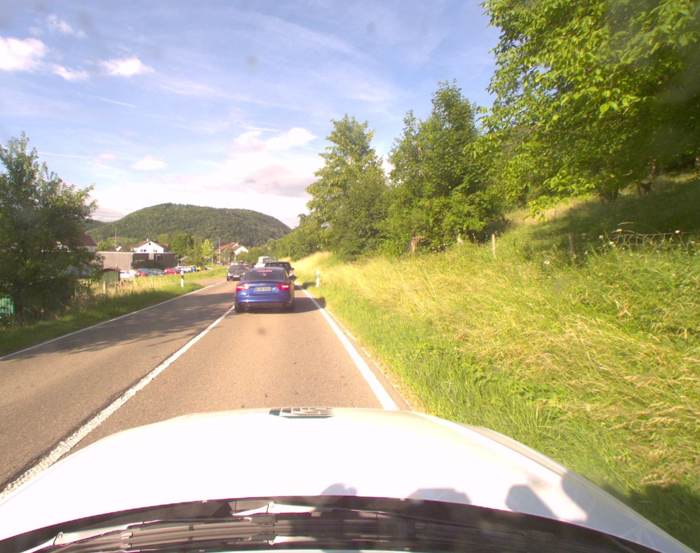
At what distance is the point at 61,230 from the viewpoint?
35.9ft

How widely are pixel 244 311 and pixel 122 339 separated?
4.29 m

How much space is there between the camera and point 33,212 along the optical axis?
10601mm

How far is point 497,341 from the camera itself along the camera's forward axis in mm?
5888

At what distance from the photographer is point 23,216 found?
9739 millimetres

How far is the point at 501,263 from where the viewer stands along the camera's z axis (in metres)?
10.4

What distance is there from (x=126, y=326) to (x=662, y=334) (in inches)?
389

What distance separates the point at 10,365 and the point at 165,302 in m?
9.35

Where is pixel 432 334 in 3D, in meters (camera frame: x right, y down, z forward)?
(1.37, 0.99, 7.02)

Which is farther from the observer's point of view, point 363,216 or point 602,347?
point 363,216

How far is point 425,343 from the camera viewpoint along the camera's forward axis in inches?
255

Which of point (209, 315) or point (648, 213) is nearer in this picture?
point (209, 315)

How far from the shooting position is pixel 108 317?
10.1 m

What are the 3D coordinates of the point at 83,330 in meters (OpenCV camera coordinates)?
(-6.23, 1.26, 8.29)

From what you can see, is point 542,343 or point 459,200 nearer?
point 542,343

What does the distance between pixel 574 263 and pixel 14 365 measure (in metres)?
10.8

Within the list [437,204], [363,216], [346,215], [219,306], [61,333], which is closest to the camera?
[61,333]

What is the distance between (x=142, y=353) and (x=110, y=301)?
25.5 ft

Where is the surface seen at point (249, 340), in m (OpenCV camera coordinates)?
(-1.99, 1.23, 7.38)

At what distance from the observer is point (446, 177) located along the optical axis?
17.6 metres

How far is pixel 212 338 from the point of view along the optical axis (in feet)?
24.5

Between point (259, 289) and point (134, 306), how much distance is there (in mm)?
5056

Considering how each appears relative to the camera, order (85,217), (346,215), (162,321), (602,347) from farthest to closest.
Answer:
(346,215) > (85,217) > (162,321) > (602,347)
